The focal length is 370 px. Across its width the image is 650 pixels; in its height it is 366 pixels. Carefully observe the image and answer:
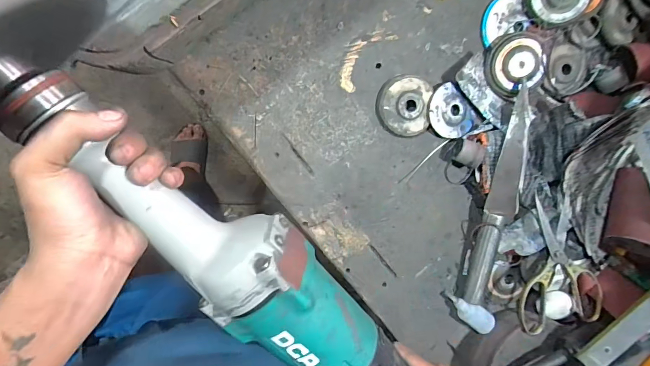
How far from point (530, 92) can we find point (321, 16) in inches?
11.77

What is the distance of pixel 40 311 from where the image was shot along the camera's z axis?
23.0 cm

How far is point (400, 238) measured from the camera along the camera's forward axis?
0.55 m

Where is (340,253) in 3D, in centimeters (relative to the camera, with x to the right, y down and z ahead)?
(2.3, 10.2, 54.3)

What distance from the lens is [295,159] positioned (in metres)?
0.51

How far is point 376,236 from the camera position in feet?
1.79

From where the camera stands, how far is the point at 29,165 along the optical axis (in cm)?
22.1

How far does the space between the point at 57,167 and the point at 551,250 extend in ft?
1.88

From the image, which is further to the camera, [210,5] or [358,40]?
[358,40]

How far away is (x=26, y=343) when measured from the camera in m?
0.23

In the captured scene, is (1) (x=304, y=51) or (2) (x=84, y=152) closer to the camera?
(2) (x=84, y=152)

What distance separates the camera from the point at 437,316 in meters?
0.58

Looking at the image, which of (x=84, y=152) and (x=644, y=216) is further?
(x=644, y=216)

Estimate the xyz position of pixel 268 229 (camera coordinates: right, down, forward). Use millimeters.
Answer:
(-45, 37, 297)

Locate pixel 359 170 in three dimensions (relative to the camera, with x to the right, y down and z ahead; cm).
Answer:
(4.8, -1.8, 52.3)

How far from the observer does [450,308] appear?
22.47 inches

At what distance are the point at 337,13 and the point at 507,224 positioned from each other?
0.38m

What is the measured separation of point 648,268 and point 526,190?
0.582 ft

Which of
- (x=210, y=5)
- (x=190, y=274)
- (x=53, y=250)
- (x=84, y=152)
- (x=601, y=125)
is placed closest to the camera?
(x=53, y=250)

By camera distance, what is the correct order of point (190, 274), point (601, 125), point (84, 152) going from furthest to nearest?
1. point (601, 125)
2. point (190, 274)
3. point (84, 152)

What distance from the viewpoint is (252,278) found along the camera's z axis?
0.28 metres

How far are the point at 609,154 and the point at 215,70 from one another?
533 mm

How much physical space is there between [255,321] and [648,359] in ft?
2.28
